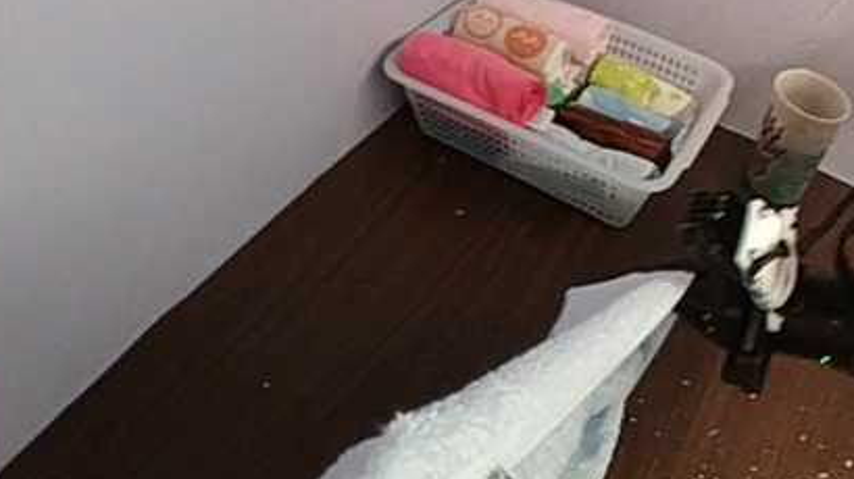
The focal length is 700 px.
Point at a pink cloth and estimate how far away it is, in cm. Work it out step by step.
Location: (457, 67)
Edge pixels: (405, 45), (542, 106)
Span in the image = sqrt((542 - 405)**2 + (106 - 45)**2) = 150 px
Real span ~ 16.3 cm
Distance = focal length * real span / span in the image = 700 * 16.3 / 150 = 76.1 cm
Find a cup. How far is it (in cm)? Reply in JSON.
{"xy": [825, 109], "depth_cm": 69.2}
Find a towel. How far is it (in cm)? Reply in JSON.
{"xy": [586, 30], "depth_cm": 79.2}
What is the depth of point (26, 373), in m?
0.548
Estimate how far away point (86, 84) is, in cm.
49.5
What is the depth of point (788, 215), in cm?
37.3
